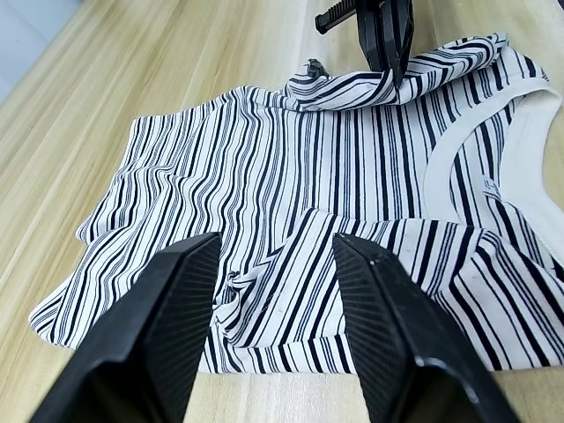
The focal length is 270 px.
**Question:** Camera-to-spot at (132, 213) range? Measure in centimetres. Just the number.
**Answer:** 29

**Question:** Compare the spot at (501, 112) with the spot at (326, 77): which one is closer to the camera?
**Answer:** spot at (501, 112)

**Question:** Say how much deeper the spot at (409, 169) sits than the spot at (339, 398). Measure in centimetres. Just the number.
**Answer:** 5

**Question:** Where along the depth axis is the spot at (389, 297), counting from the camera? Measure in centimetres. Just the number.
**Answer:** 6

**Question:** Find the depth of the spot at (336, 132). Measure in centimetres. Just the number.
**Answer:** 24

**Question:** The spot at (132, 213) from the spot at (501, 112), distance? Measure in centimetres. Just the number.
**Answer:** 34

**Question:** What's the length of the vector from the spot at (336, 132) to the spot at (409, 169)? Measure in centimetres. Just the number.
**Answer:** 8

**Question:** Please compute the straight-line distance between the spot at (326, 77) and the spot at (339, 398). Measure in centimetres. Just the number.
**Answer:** 25

